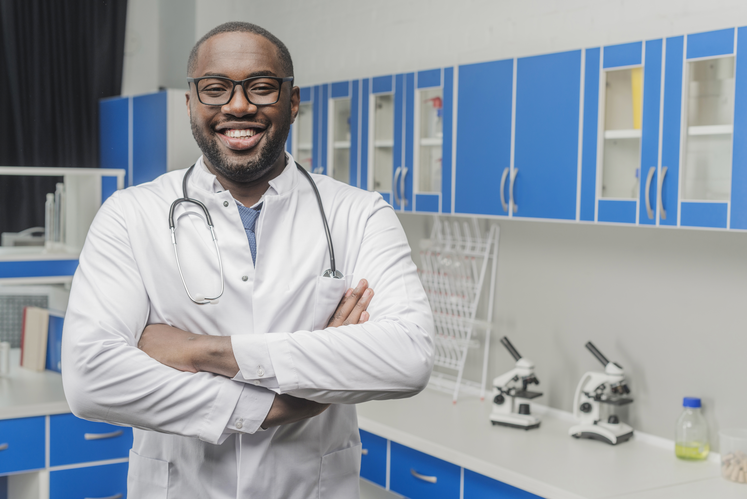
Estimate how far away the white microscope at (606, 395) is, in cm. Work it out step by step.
Edge pixels: (591, 342), (573, 436)
Physical span ≈ 31.1 cm
Span in pixels = √((591 - 573)² + (436 - 342)²) = 96 px
Focal length ≈ 1040 px
Depth = focal length × physical span / span in pixels = 1040 × 31.1 / 96 = 336.9 cm
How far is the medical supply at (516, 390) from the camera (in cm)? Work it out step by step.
Edge pixels: (506, 336), (499, 424)
Physical span ≈ 29.8 cm
Span in pixels = √((506 - 499)² + (424 - 336)²) = 88 px
Depth = focal length × physical span / span in pixels = 1040 × 29.8 / 88 = 352.2 cm
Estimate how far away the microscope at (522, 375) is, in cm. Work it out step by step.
Edge pixels: (505, 336), (496, 424)
Physical span ≈ 30.0 cm
Span in pixels = √((505 - 496)² + (424 - 336)²) = 88 px
Depth = focal length × physical span / span in pixels = 1040 × 30.0 / 88 = 354.5 cm
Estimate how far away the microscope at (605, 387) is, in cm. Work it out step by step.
Edge pixels: (589, 341), (572, 436)
Physical span ≈ 31.3 cm
Span in pixels = √((589 - 572)² + (436 - 341)²) = 97 px
Depth = focal length × physical span / span in pixels = 1040 × 31.3 / 97 = 335.6 cm
